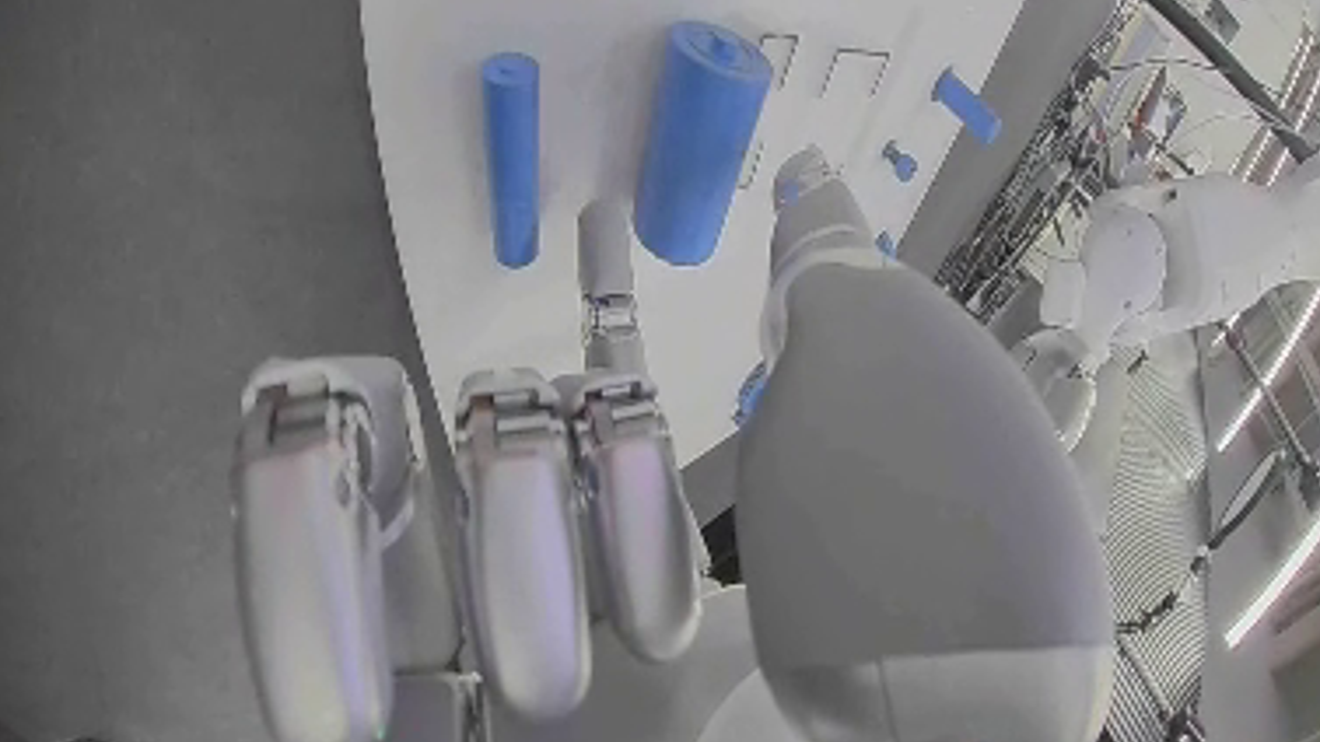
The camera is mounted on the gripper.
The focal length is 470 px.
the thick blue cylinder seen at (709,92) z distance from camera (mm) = 125
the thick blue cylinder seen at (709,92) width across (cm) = 3.0
